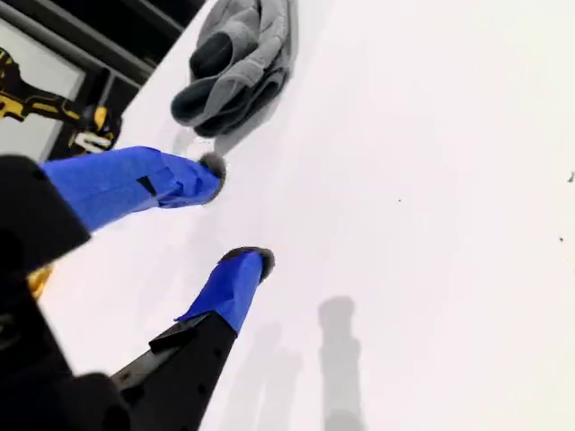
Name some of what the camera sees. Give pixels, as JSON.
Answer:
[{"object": "towel", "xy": [238, 63]}]

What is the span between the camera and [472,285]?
14.3 cm

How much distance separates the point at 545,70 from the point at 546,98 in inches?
0.56

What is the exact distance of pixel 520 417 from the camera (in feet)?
0.383

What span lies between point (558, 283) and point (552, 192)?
3.2 centimetres

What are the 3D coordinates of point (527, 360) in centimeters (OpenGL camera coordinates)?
(7.1, -4.4, -12.2)

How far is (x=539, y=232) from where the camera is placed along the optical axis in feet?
0.442

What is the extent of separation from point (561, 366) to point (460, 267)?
0.044 metres

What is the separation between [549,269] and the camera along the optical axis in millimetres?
128

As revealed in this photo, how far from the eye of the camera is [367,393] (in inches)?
6.01

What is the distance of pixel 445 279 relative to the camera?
5.94 inches

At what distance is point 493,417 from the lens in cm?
12.1

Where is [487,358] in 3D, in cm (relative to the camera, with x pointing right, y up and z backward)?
(6.2, -4.6, -12.9)

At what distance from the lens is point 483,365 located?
12.9 cm
